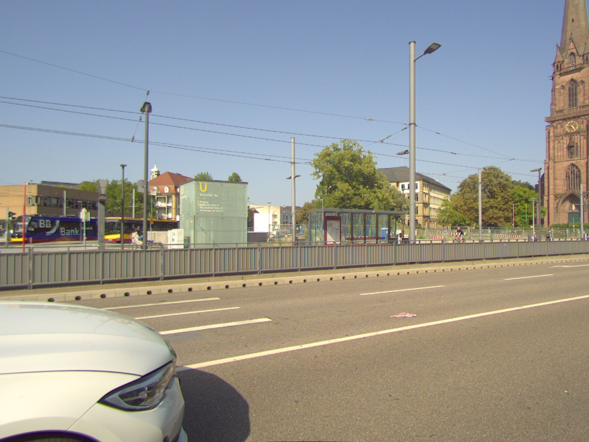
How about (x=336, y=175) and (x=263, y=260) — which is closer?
(x=263, y=260)

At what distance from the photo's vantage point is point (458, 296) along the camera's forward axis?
25.6ft

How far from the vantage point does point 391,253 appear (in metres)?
14.1

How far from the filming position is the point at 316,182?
79262 millimetres

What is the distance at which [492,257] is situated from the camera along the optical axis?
17.1 meters

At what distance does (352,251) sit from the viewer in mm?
13167

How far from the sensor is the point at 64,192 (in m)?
56.6

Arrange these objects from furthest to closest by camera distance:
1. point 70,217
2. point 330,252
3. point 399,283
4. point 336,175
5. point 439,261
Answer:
point 336,175 > point 70,217 > point 439,261 > point 330,252 > point 399,283

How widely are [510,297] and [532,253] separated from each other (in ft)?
45.4

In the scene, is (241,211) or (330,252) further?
(241,211)

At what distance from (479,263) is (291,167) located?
12.8 m

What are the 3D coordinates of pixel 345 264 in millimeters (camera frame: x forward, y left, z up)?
(13047, -1843, -1514)

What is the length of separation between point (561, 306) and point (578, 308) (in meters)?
0.27

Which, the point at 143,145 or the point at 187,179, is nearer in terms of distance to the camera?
the point at 143,145

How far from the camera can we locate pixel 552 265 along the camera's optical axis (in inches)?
589

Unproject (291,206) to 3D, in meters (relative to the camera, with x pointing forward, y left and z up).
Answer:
(23.93, 0.17, 0.92)

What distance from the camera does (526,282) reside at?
967 centimetres

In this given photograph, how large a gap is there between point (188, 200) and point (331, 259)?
11671 millimetres

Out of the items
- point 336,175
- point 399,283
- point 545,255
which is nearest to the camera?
point 399,283

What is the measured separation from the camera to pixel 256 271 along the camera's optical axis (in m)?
11.3

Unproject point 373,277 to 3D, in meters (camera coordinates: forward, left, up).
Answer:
(11.26, -2.48, -1.72)

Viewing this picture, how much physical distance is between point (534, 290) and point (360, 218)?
736 inches

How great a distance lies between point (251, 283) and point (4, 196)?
58901 millimetres
